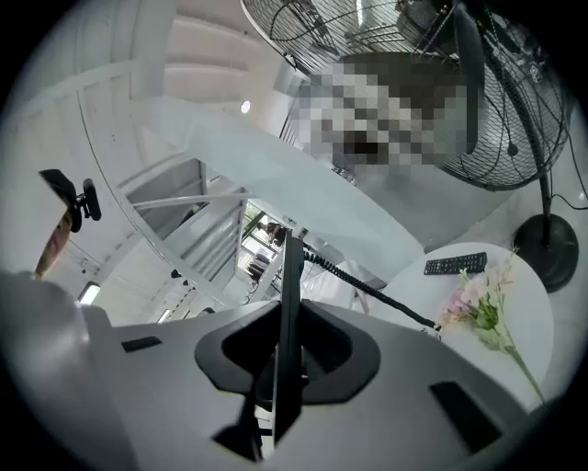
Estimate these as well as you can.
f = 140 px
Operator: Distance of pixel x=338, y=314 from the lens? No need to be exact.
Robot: about 0.08 m
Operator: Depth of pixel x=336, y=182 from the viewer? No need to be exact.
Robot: about 0.55 m
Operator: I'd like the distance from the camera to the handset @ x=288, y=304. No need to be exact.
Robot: about 0.10 m
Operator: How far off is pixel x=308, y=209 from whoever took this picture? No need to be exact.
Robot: about 0.61 m
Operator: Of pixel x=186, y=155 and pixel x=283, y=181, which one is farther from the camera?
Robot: pixel x=186, y=155
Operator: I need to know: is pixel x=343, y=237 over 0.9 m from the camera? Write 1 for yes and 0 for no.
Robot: 0
